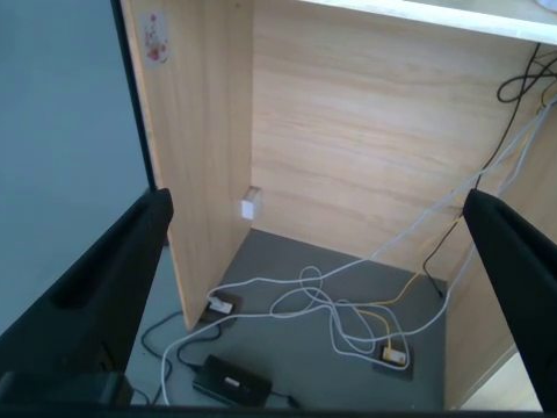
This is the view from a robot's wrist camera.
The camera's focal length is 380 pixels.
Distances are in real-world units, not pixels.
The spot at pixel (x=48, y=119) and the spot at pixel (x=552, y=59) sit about 1.96 meters from each other.
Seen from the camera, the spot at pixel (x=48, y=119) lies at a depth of 1.85 meters.
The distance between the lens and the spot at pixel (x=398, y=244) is 1.26 meters.
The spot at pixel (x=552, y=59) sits 0.82 meters from the camera.
